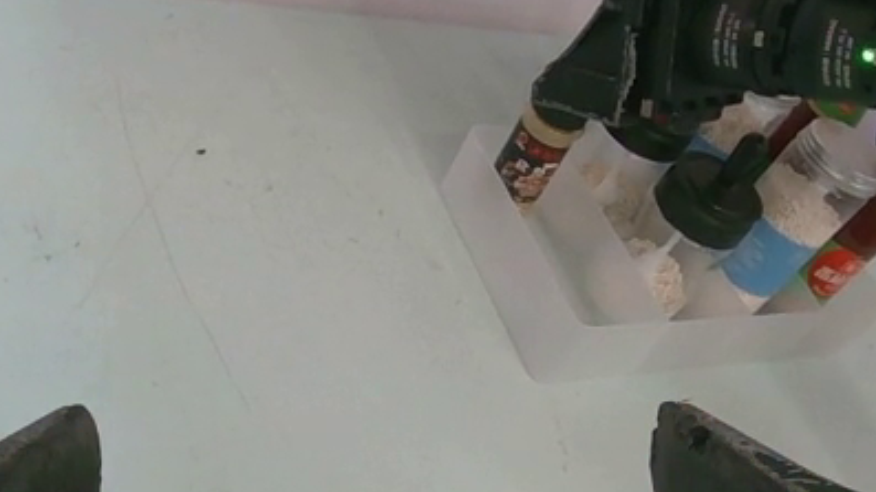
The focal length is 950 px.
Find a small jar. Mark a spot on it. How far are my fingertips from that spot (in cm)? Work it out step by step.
Where the fingertips would meet: at (373, 426), depth ≈ 14.9 cm
Small jar: at (824, 177), depth ≈ 57.1 cm
Ahead = object depth − fingertip depth = 57.1 − 14.9 = 42.2 cm
Right of the fingertips ≈ 26.8 cm
Down from the fingertips ≈ -10.0 cm
Straight-line distance = √(ahead² + right² + down²) = √(42.2² + 26.8² + (-10.0)²) = 51.0 cm
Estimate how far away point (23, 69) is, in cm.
58.9
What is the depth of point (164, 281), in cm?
52.4
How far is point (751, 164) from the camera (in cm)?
54.8
